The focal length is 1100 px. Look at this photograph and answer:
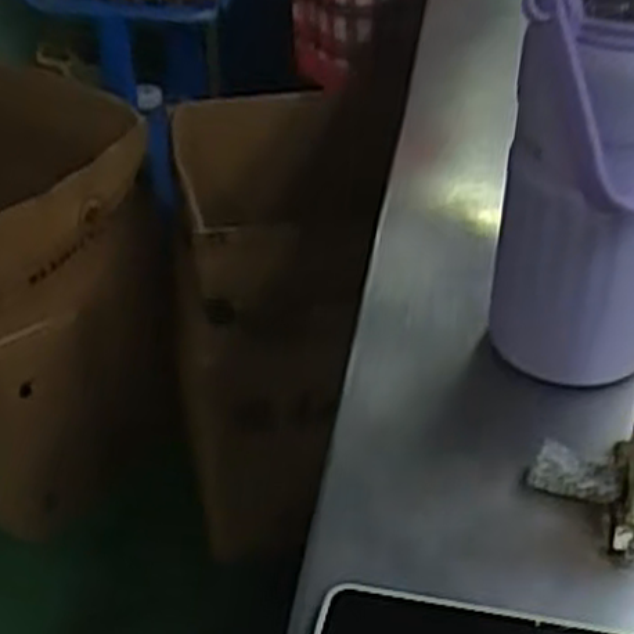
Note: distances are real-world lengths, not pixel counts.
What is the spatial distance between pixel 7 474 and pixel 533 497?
985 mm

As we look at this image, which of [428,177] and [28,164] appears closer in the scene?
[428,177]

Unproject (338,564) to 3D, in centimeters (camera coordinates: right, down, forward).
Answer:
(1.0, 11.3, 50.0)

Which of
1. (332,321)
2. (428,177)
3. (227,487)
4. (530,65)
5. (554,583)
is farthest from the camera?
(227,487)

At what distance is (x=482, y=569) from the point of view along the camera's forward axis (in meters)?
0.498

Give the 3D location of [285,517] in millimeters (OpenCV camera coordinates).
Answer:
(-38, 245, 1337)

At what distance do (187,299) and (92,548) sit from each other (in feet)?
1.261

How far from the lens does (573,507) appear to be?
537mm

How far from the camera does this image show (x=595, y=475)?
537mm

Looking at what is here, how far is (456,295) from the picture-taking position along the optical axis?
0.694 m

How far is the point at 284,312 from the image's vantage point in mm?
1202

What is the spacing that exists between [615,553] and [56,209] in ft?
2.843

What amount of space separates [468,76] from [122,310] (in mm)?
590

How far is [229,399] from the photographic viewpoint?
51.32 inches

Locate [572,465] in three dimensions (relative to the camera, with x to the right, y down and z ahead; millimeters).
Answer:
(122, 72, 537)

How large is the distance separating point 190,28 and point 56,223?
0.400 m

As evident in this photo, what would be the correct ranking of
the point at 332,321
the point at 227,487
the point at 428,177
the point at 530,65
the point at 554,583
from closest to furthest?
1. the point at 554,583
2. the point at 530,65
3. the point at 428,177
4. the point at 332,321
5. the point at 227,487

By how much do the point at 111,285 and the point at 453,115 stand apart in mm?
584

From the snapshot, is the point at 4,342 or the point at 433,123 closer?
the point at 433,123

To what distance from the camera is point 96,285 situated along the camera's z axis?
1.290 metres

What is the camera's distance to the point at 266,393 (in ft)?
4.188

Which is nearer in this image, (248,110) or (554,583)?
(554,583)

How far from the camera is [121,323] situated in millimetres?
1310
